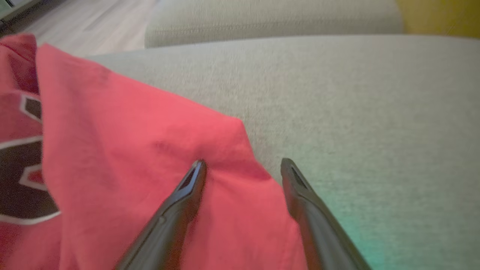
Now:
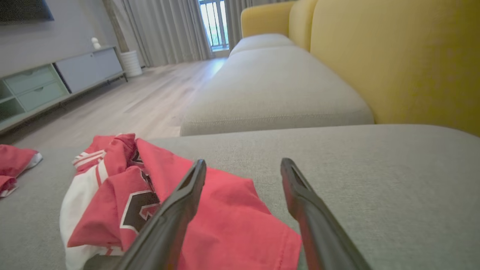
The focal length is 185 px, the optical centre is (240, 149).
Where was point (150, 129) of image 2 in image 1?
[118, 51]
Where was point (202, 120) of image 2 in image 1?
[172, 28]
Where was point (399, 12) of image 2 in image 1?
out of view
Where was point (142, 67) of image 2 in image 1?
out of view
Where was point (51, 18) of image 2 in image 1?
out of view
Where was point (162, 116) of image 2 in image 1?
[131, 33]
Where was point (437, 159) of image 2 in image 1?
out of view
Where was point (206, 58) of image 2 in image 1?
out of view
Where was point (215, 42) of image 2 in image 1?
out of view
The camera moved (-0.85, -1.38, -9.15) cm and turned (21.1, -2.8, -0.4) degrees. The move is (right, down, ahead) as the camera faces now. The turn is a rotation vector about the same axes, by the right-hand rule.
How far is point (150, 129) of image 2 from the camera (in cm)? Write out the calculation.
Same point in image 1: (118, 51)
Lens distortion: small
Corrected for the turn = (118, 51) rotated by (-21.1, 2.8, 0.4) degrees = (143, 128)
Parallax in x = 143 - 150 = -7 px, too small to triangulate
Depth by eye ≈ 129.0 cm
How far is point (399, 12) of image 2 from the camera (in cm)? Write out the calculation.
Same point in image 1: out of view, so can't triangulate
Depth by eye ≈ 40.2 cm
